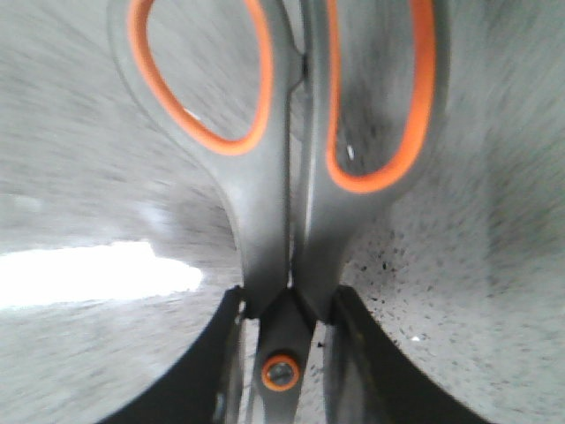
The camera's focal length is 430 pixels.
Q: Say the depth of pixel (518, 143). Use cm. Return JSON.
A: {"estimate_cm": 17.3}
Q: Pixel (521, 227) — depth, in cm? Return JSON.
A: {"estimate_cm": 17.8}
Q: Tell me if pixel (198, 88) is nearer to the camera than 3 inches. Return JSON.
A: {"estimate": false}
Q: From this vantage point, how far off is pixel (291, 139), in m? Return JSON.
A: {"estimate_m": 0.166}
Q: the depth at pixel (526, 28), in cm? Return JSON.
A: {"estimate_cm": 16.6}
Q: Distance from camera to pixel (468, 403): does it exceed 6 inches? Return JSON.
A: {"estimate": true}
